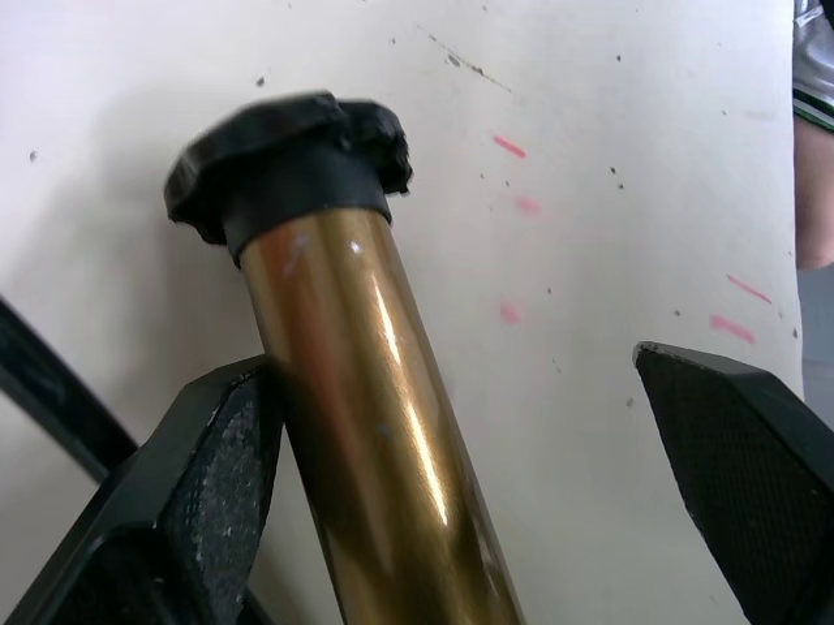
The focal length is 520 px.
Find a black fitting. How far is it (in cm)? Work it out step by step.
Location: (288, 159)
Edge pixels: (167, 205), (404, 140)
Size in pixels = sqrt((404 - 167)**2 + (205 - 140)**2) = 246 px
Actual size ~ 4.3 cm
Distance from the camera = focal length * actual size / size in pixels = 520 * 4.3 / 246 = 9.1 cm
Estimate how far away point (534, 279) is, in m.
0.136
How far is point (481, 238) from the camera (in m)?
0.133
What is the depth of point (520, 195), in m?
0.144
